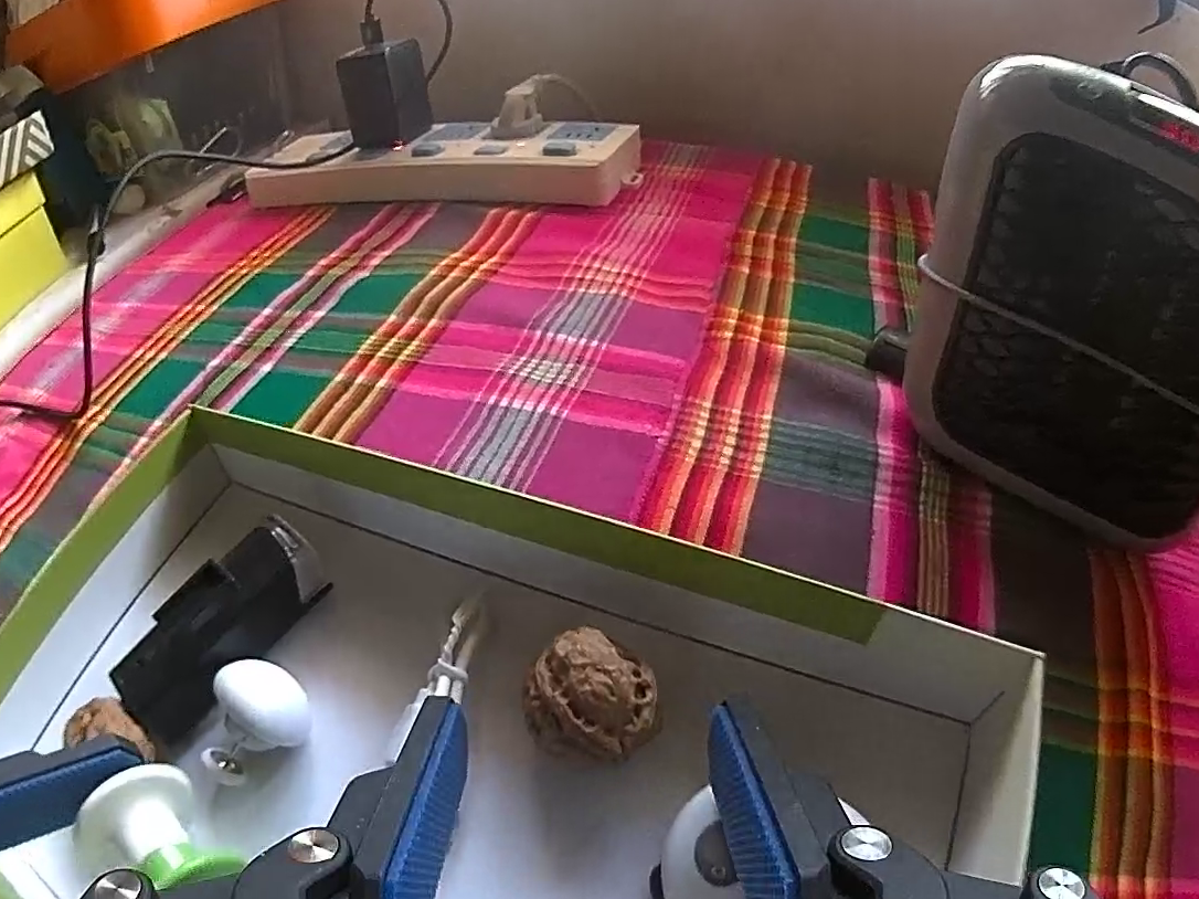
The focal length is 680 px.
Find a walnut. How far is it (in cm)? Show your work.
Position in the image: (589, 693)
Endpoints: (528, 677), (657, 706)
Apparent size = sqrt((657 - 528)**2 + (706 - 677)**2) = 132 px
Physical size ~ 2.7 cm
Distance from the camera = focal length * physical size / apparent size = 680 * 2.7 / 132 = 13.9 cm
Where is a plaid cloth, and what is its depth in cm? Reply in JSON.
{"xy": [656, 359], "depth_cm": 23.8}
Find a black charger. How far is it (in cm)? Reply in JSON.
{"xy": [380, 80], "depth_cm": 31.7}
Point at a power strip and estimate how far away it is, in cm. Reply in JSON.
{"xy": [583, 165], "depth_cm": 30.8}
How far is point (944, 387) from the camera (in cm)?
17.3
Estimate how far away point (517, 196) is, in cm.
33.1
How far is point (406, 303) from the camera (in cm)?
27.4
